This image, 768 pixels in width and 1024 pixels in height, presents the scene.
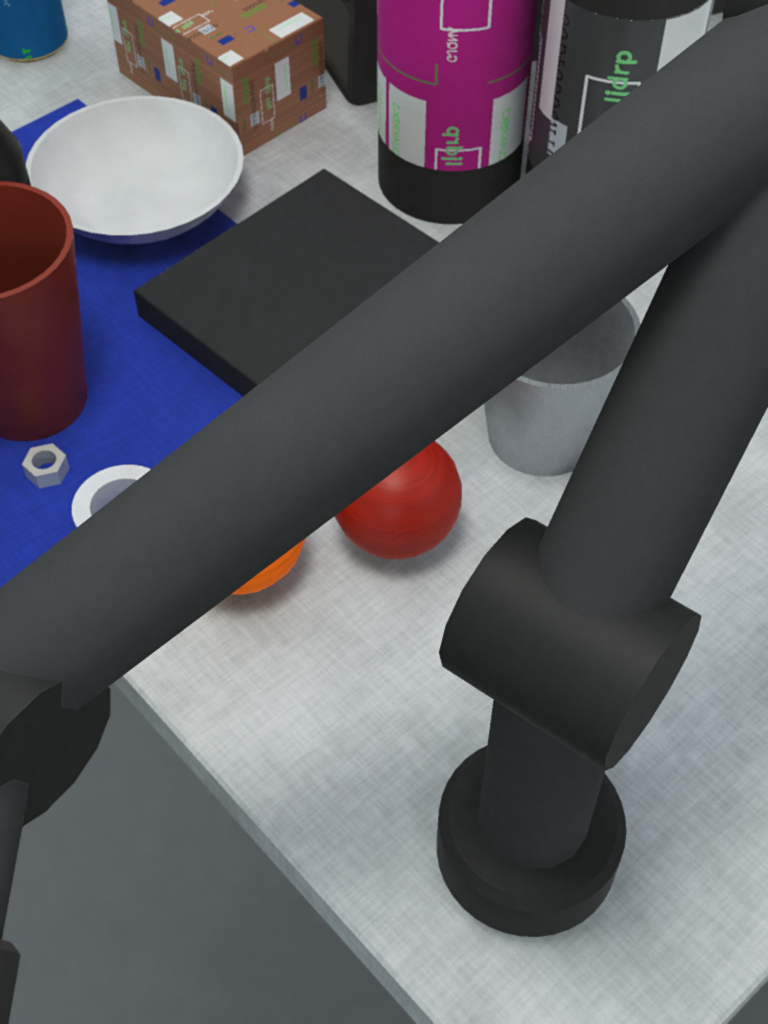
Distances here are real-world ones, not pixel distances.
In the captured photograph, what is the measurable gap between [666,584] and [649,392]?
0.061 metres

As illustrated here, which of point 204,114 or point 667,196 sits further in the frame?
point 204,114

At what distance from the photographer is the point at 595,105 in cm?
71.6

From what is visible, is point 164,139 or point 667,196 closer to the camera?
point 667,196

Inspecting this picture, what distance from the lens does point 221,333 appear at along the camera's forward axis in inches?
28.58

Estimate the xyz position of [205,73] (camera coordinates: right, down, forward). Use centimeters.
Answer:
(-10.9, -26.7, 82.3)

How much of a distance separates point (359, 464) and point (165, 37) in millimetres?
549

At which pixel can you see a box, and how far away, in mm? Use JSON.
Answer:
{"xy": [227, 59], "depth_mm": 801}

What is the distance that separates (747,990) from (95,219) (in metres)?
0.553

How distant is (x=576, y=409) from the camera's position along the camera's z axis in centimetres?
64.2

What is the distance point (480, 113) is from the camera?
0.752 m

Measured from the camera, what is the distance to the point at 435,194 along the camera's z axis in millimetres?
796

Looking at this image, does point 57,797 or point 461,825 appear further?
point 461,825

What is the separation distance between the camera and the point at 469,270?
1.196ft

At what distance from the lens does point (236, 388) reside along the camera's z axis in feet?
2.380

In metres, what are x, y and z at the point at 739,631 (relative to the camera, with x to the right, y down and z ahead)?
(0.168, 0.056, 0.639)

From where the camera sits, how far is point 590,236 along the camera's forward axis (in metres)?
0.358

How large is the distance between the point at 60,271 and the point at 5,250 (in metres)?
0.074
